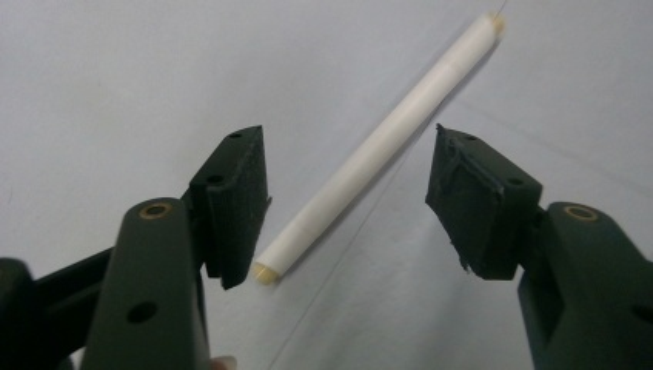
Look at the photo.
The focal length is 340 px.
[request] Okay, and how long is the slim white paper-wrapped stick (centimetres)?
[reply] 14.8 centimetres
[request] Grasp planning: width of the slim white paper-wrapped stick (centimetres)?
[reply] 1.2 centimetres
